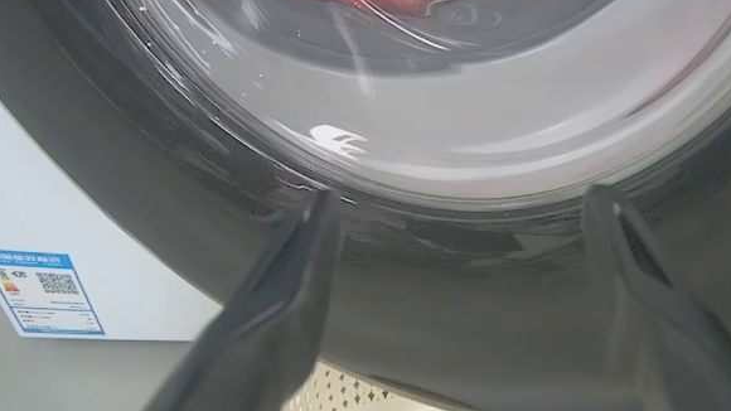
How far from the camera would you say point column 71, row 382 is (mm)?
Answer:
570 millimeters
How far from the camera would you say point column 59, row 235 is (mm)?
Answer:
473 millimeters
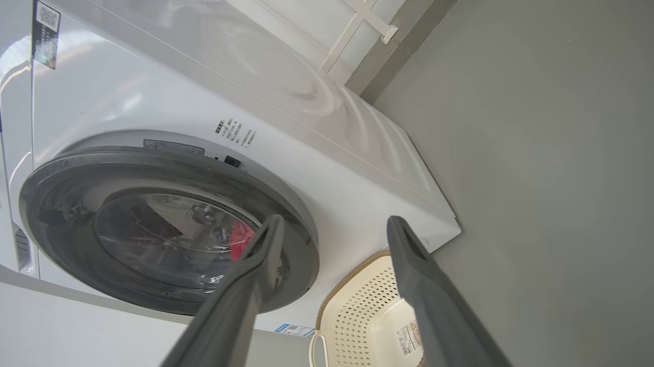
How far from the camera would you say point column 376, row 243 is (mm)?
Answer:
513 millimeters
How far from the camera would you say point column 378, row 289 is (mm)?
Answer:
584 millimeters
